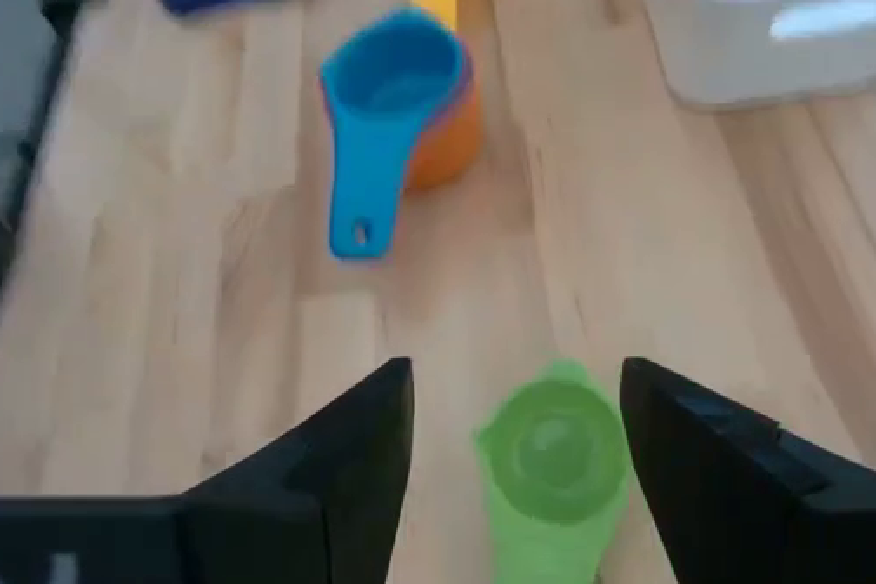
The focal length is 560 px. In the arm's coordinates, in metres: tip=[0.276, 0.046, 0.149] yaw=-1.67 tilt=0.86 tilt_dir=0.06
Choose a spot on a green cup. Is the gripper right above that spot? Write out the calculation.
Green cup: pixel (551, 444)
Where the gripper would land: (556, 483)
Error right in the picture ≈ -0.002 m
Error up in the picture ≈ 0.016 m
Picture right, in the arm's axes = (cos(yaw), sin(yaw)) = (cos(-1.67), sin(-1.67)) = (-0.099, -0.995)
Picture up, in the arm's axes = (-sin(yaw), cos(yaw)) = (0.995, -0.099)
Move = error right · picture right + error up · picture up = -0.002 · (-0.099, -0.995) + 0.016 · (0.995, -0.099) = (0.016, 0.000) m
Goal = tip + move = (0.276, 0.046) + (0.016, 0.000) = (0.292, 0.046) m
Length of the move = √(0.016² + 0.000²) = 0.016 m
Lined up (within 0.02 m)? 0.016 < 0.02, so yes
